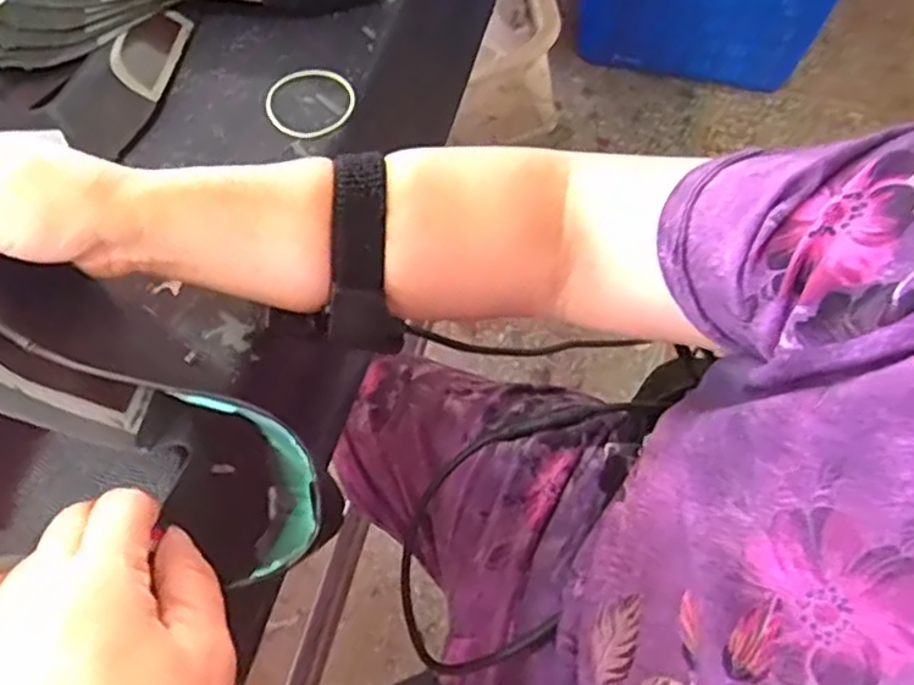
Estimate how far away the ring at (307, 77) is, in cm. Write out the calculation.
Opposite edges: (264, 104), (355, 104)
Physical size ≈ 5.3 cm
Size in the image = 355 − 264 = 91 px
Focal length ≈ 750 px
Distance = focal length × physical size ÷ size in the image = 750 × 5.3 ÷ 91 = 43.7 cm
